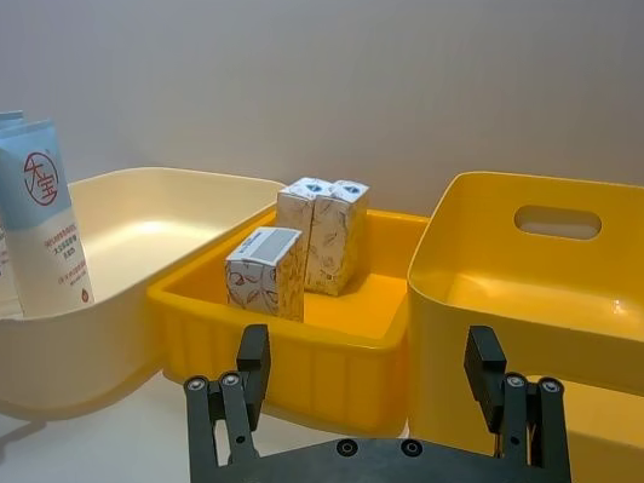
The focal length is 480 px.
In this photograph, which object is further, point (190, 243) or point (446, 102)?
point (190, 243)

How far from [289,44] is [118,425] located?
40.1 centimetres

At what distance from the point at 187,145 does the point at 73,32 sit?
0.680 feet

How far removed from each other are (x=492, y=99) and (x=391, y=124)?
102mm

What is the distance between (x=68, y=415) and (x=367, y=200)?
0.306m

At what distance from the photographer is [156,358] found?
14.24 inches

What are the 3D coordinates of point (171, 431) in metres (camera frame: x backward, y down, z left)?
(-0.306, 0.122, 0.097)

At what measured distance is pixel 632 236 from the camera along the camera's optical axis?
1.427ft

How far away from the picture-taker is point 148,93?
60.7 cm

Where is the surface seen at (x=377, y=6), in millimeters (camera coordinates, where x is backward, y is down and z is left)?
(-464, -230, -54)

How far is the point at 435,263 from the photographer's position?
0.374 m

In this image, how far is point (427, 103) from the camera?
476mm

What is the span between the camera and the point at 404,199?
51.7 cm

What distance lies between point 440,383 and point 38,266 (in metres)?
0.283

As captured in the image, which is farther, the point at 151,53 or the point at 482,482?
the point at 151,53

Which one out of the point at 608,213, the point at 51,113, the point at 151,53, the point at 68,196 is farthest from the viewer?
the point at 51,113

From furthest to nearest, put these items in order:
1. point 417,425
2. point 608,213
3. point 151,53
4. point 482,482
1. point 151,53
2. point 608,213
3. point 417,425
4. point 482,482

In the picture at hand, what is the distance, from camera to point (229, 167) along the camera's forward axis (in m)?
0.595

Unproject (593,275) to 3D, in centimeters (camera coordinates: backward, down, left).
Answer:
(-45.9, 3.4, -26.9)

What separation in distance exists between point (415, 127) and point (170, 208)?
338mm

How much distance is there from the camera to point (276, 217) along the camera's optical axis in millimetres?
448

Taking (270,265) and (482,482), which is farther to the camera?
(270,265)

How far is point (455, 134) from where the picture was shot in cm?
47.5
